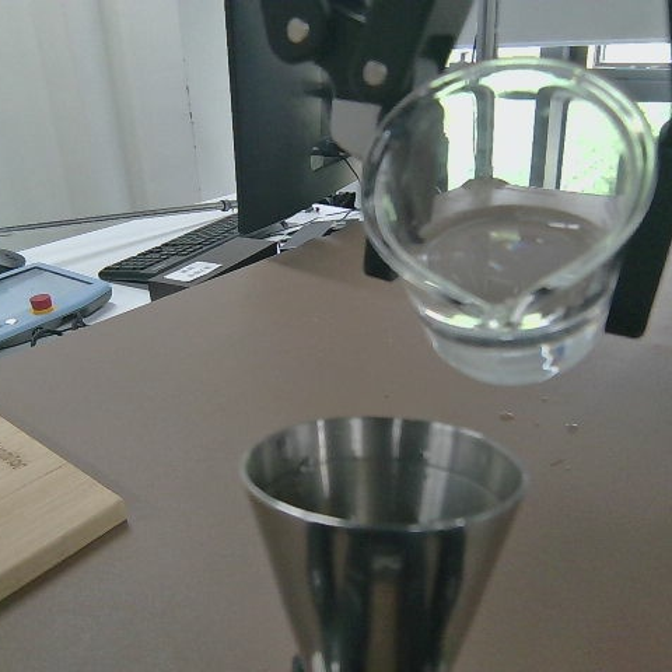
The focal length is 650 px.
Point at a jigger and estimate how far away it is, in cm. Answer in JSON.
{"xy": [385, 514], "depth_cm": 12.5}
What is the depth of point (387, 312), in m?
0.699
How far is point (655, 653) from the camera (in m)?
0.311
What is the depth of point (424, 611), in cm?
9.4
